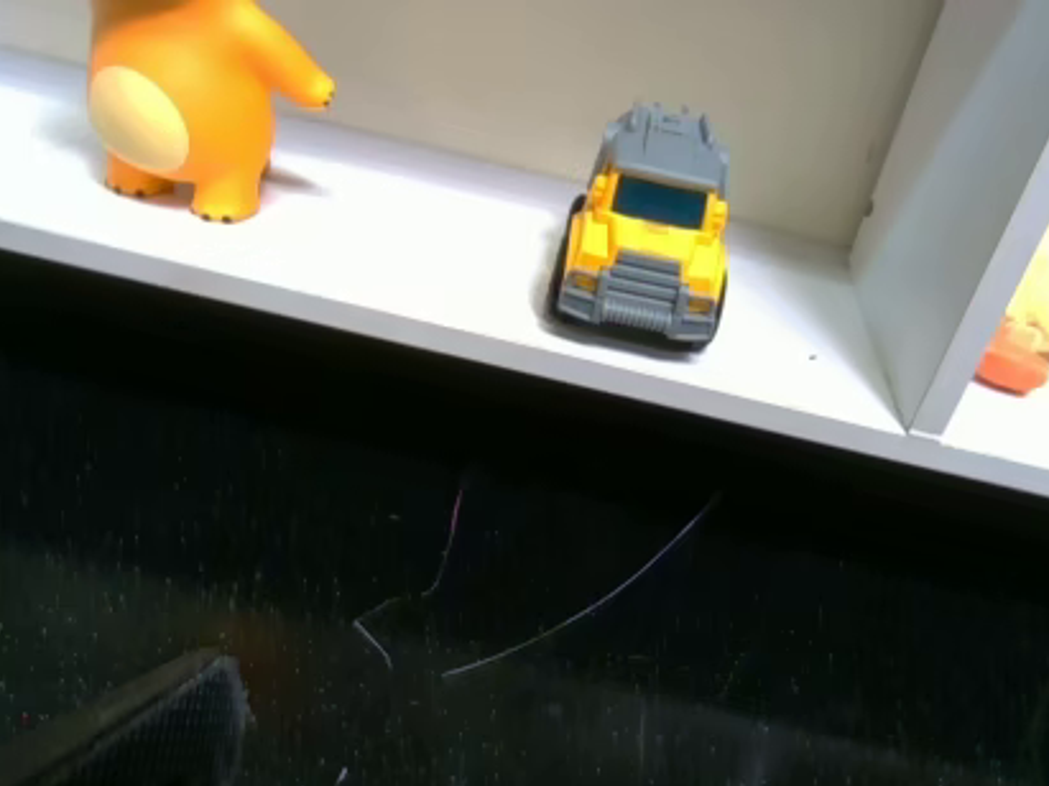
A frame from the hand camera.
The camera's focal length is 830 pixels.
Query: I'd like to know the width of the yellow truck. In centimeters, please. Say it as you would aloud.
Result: Six centimetres.
